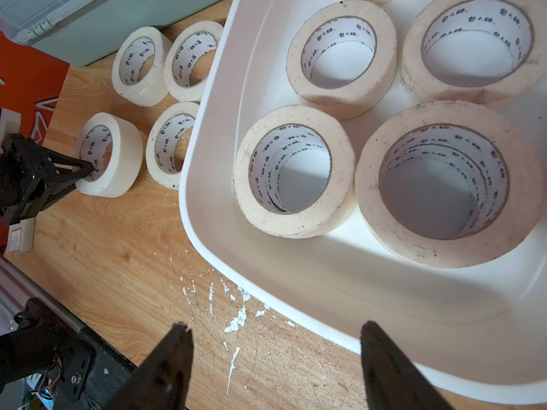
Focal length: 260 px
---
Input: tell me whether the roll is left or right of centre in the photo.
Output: right
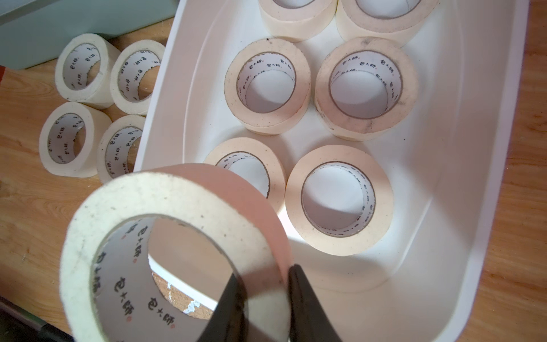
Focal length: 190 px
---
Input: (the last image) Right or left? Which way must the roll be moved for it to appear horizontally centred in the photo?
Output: right
